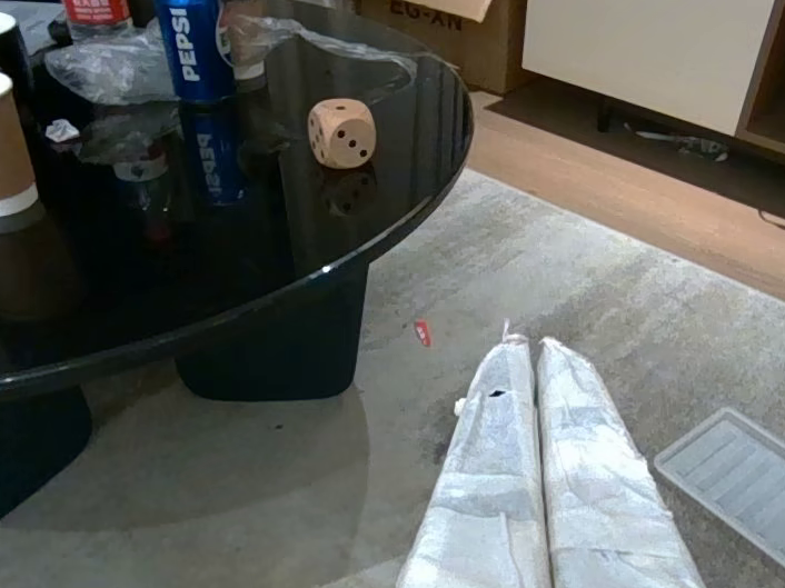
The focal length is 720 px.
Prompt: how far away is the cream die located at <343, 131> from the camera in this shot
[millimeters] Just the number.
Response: 631

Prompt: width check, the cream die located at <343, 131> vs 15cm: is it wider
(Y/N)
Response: N

